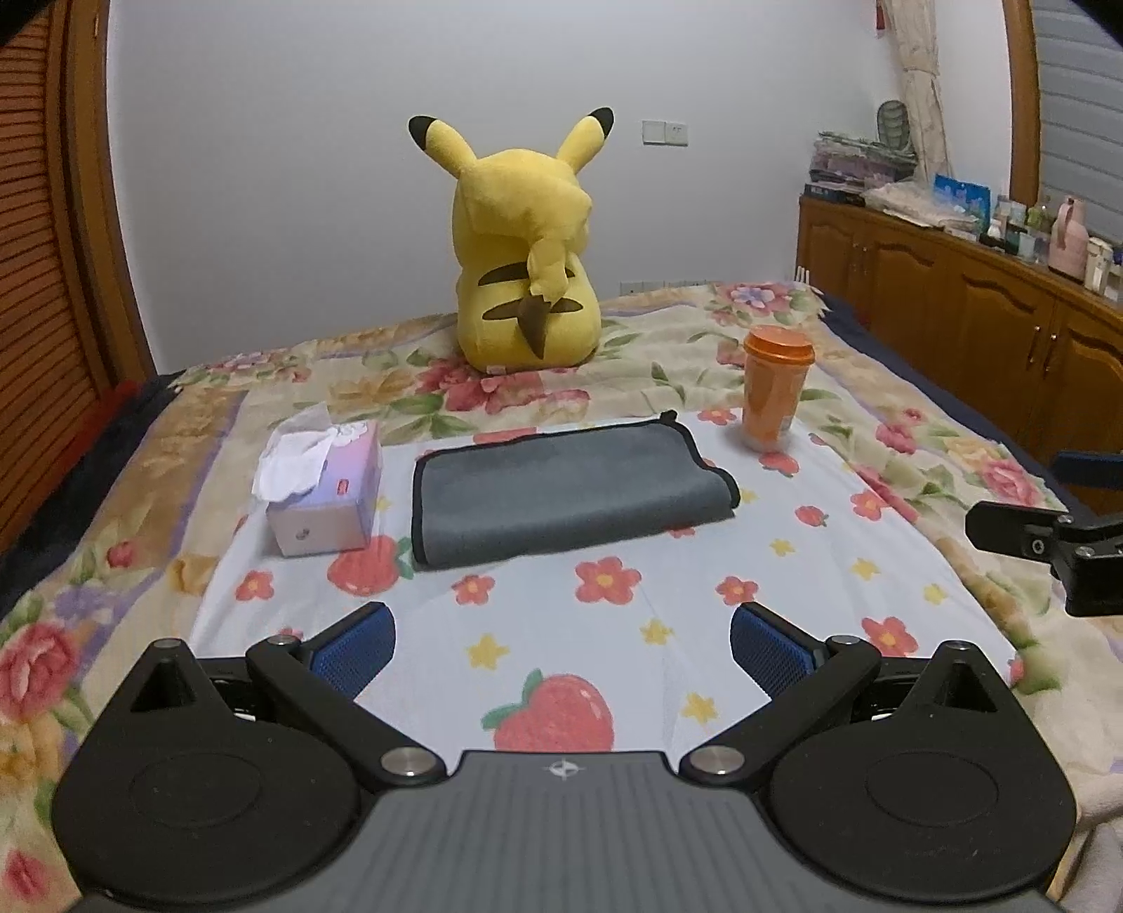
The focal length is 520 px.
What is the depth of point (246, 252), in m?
1.402
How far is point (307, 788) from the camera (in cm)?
4.9
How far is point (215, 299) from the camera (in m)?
1.456
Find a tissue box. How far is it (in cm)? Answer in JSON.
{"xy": [329, 518], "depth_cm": 42.9}
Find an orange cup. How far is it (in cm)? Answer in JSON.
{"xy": [781, 356], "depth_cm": 51.0}
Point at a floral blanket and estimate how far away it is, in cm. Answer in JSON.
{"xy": [134, 581], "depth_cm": 40.1}
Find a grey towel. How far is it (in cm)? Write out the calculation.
Position in the image: (567, 489)
Opposite edges: (412, 515), (706, 466)
Size in pixels = √((706 − 412)² + (515 − 466)²) = 298 px
Actual size ≈ 30.2 cm
Depth = focal length × actual size / size in pixels = 520 × 30.2 / 298 = 52.7 cm
